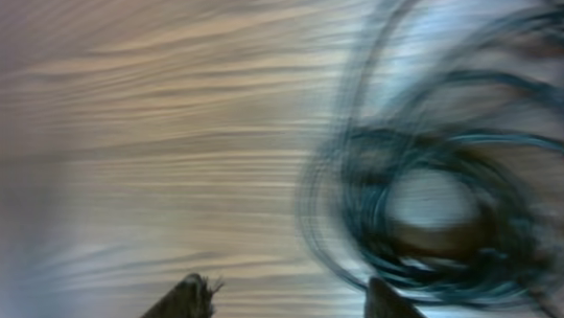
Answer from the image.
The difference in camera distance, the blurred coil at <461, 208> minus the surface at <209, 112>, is -2 inches.
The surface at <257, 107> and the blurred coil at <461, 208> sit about 5 inches from each other.
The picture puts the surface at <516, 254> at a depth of 7 inches.
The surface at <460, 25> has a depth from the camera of 6 inches.
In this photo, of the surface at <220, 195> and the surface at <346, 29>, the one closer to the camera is the surface at <346, 29>.
